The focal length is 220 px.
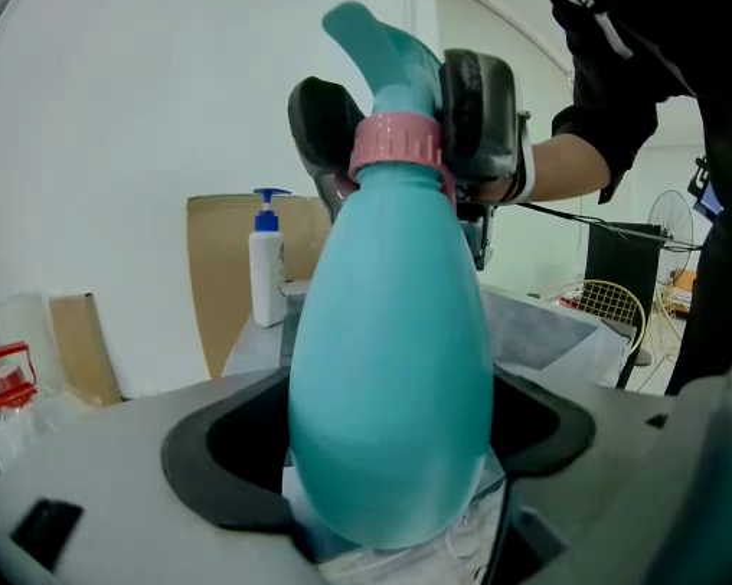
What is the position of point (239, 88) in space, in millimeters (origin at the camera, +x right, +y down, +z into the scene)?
(-347, -505, 380)

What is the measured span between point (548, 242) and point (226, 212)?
1814 mm

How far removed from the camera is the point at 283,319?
0.956 feet

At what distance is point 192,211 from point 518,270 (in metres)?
1.543

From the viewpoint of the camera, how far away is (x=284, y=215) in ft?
1.640

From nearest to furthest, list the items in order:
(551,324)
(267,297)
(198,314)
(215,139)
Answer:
(267,297), (551,324), (215,139), (198,314)

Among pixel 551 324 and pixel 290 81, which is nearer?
pixel 551 324

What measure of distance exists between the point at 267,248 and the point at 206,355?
495 millimetres

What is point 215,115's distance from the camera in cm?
38.7

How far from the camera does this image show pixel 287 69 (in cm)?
39.5

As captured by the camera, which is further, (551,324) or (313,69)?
(313,69)

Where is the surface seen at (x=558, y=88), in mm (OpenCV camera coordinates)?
(1494, -1567, 849)

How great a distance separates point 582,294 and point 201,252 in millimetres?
1700

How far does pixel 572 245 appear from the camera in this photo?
1.385 meters

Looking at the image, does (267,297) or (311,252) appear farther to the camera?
(311,252)

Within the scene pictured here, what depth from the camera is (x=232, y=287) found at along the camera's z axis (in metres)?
0.516

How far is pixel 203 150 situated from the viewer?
40.9 centimetres

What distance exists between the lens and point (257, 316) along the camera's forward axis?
270 mm

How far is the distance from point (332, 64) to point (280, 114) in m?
0.226

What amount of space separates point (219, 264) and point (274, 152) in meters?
0.312

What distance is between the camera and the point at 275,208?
0.491 m

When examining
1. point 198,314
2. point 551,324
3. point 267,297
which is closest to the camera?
point 267,297

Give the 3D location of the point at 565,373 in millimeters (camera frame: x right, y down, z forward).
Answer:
(188, 87, 158)
